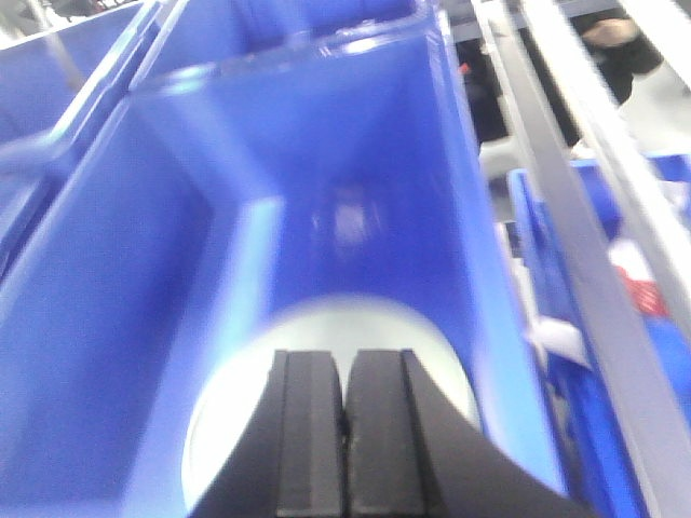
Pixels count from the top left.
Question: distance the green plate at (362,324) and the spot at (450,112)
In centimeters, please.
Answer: 19.4

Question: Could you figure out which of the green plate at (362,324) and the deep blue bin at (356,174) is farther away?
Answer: deep blue bin

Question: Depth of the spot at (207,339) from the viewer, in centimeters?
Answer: 54.9

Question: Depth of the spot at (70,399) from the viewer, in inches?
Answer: 17.2

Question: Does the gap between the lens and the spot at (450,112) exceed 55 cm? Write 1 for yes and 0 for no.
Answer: 0

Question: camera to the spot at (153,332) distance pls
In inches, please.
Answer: 21.6

